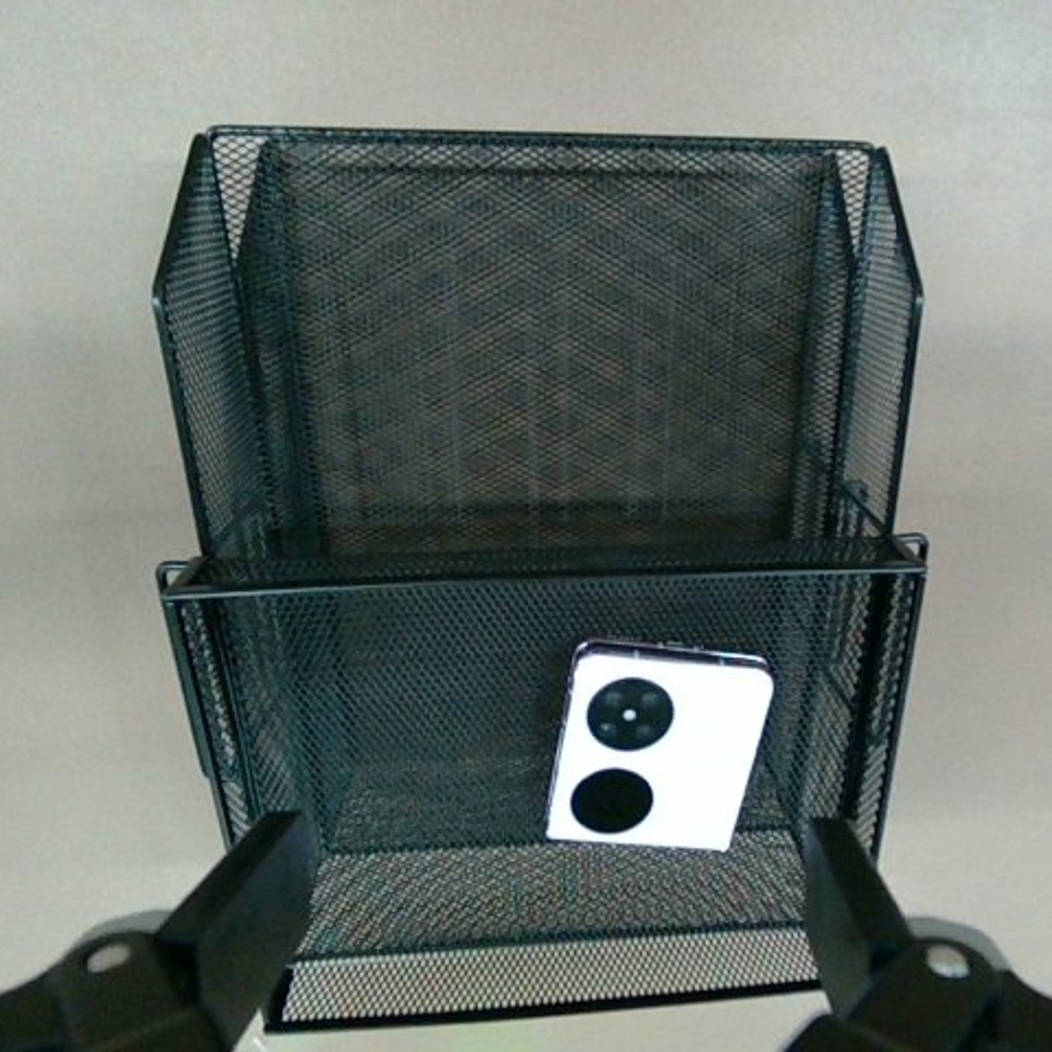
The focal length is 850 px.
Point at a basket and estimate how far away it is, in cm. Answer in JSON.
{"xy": [380, 695], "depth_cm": 45.1}
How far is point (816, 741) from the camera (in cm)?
39.7
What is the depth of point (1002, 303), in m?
0.412
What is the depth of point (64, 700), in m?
0.441
